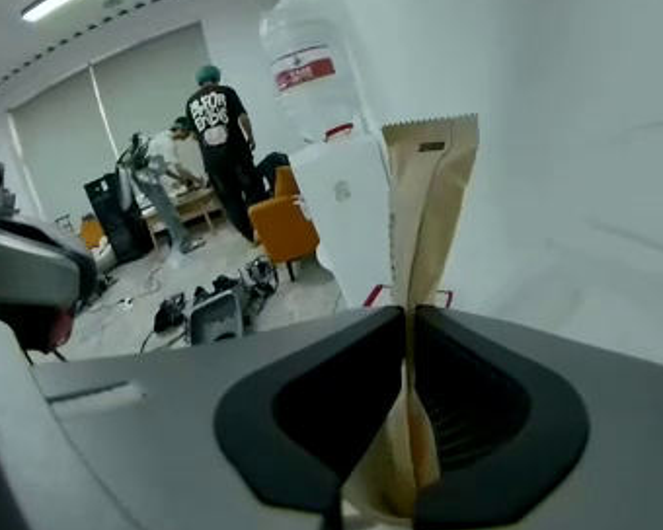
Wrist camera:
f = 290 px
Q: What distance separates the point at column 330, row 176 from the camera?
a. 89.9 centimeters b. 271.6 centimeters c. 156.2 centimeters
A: a
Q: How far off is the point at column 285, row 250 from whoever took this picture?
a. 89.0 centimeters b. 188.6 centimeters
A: b
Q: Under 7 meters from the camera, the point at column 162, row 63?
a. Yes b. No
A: a
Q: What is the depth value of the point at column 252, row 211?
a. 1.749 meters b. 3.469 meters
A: a
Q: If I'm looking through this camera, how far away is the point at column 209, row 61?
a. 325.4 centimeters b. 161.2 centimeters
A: a
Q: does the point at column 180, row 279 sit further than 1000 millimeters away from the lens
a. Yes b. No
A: a
